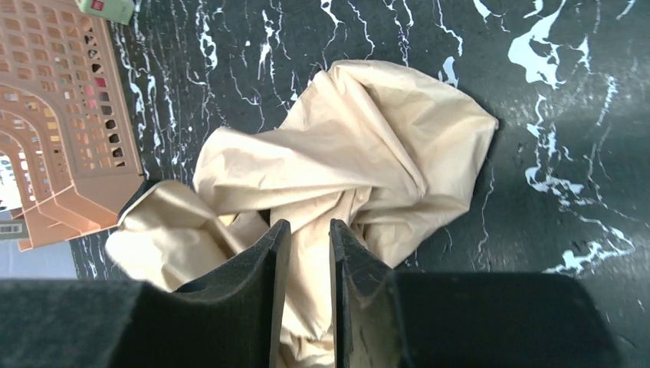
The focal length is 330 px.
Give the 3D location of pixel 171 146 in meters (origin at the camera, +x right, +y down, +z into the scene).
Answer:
(-0.205, -0.054, 0.439)

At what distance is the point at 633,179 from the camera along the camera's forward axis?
18.6 cm

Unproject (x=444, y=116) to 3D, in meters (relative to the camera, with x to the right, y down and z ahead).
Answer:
(0.077, -0.047, 0.217)

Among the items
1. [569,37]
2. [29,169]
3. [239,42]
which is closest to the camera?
[569,37]

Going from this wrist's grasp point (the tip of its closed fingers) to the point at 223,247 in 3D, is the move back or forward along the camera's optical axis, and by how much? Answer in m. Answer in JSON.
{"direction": "forward", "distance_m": 0.058}

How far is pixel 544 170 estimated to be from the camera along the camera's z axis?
0.209 m

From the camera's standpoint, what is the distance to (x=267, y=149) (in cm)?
22.8

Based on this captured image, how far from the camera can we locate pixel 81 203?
0.452 metres

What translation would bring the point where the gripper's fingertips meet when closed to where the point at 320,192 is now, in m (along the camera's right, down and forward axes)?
(0.004, -0.015, 0.069)

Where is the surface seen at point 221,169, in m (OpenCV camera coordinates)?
(-0.073, -0.013, 0.233)

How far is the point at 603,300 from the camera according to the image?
0.201 m

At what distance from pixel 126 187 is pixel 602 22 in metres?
0.530

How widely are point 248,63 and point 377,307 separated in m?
0.339

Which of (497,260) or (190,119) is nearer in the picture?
(497,260)

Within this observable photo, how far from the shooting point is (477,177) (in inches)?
9.15

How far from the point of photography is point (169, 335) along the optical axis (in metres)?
0.043

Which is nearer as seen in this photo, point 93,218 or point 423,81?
point 423,81

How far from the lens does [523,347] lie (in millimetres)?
30

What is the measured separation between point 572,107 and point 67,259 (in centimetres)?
91.5

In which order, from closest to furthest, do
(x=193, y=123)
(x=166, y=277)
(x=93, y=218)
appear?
(x=166, y=277) → (x=193, y=123) → (x=93, y=218)

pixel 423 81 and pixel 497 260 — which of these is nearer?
pixel 423 81

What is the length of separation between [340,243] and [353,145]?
5.40 inches

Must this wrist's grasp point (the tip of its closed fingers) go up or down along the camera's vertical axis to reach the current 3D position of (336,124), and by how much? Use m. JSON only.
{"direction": "up", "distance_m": 0.065}

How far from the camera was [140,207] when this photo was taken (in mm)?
190

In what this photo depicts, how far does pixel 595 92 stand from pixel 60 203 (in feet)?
1.967

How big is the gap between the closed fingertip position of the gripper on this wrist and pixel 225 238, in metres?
0.081

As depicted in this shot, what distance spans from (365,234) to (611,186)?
5.99 inches
